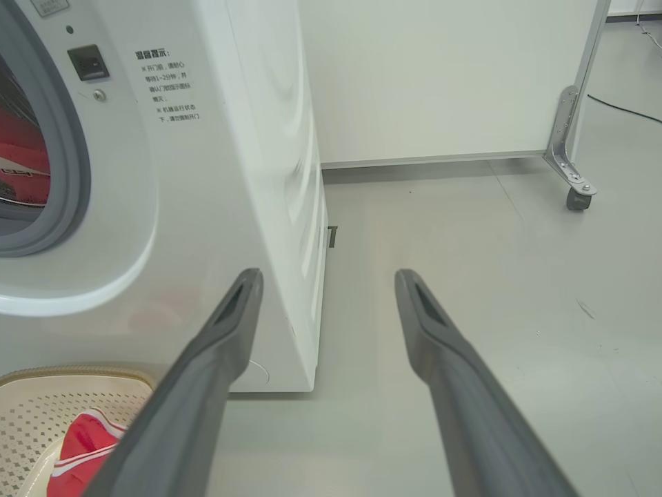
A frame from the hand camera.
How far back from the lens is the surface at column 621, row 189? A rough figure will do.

about 86 cm

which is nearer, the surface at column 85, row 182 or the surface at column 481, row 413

the surface at column 481, row 413

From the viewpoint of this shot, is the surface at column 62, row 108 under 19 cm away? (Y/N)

N

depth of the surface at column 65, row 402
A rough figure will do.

about 43 cm

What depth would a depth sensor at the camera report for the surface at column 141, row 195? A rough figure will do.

about 29 cm

